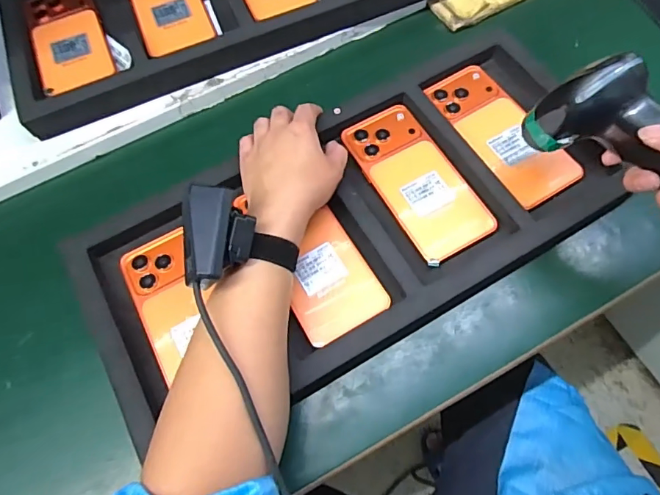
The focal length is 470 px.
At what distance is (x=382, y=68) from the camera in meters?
0.50

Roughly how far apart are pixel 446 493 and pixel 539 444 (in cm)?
12.1

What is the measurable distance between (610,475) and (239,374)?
0.46 meters

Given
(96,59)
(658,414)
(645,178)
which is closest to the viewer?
(645,178)

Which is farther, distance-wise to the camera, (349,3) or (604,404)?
(604,404)

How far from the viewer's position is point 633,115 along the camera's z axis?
31.9 cm

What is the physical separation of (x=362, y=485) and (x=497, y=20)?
91.2cm

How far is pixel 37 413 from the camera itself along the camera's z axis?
2.050 feet

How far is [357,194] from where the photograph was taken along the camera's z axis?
0.42m

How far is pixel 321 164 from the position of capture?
0.39 m

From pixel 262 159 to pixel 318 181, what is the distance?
54 millimetres

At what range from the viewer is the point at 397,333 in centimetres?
38.3

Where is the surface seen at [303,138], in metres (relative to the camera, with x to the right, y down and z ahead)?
(-0.022, -0.092, 0.394)

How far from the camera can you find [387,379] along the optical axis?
388 mm

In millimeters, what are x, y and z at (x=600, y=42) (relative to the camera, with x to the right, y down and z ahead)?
(300, -227, 518)

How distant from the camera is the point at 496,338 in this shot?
1.304 feet

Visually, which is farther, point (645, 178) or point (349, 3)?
point (349, 3)

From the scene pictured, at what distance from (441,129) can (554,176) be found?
0.12 meters

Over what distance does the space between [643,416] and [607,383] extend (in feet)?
0.32

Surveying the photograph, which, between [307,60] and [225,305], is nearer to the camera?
[225,305]

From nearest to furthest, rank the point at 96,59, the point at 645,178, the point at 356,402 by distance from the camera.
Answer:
the point at 645,178 → the point at 356,402 → the point at 96,59

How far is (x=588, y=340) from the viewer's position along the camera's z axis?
1139 millimetres

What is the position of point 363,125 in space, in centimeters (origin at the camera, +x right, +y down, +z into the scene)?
(3.3, -12.2, 46.6)
